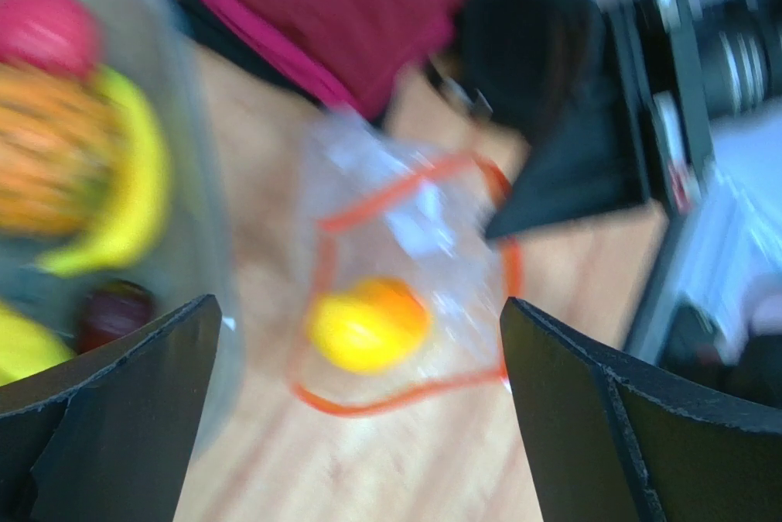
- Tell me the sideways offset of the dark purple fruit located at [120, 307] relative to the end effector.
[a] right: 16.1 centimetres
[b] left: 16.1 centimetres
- [b] left: 16.1 centimetres
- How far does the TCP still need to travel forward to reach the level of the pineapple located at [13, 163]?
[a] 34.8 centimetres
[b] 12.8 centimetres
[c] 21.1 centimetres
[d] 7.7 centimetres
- [b] 12.8 centimetres
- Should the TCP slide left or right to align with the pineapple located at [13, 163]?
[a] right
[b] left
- [b] left
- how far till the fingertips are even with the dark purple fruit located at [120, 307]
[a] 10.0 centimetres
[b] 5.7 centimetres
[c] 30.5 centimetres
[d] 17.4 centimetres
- [a] 10.0 centimetres
